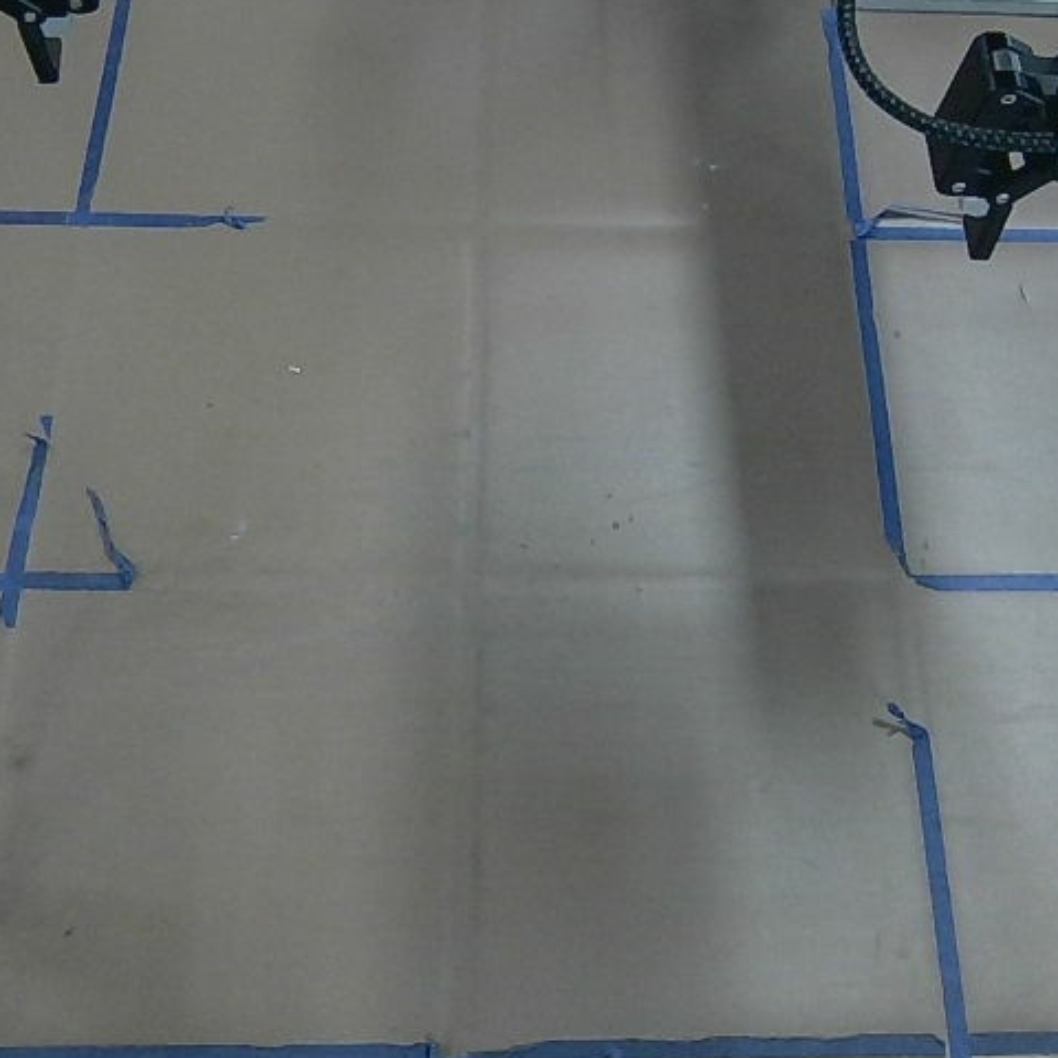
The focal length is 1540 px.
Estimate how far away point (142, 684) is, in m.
0.819
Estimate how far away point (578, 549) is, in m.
0.865
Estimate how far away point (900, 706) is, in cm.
82.8
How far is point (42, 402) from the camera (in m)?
0.899
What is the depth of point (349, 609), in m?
0.840
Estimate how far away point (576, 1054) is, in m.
0.737
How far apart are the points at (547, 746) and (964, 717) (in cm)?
22.5
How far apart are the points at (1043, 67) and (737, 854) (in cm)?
44.7
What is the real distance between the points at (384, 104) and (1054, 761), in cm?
57.3
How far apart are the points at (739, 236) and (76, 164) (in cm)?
42.6
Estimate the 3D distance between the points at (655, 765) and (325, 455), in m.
0.259
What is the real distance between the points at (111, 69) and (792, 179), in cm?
45.9
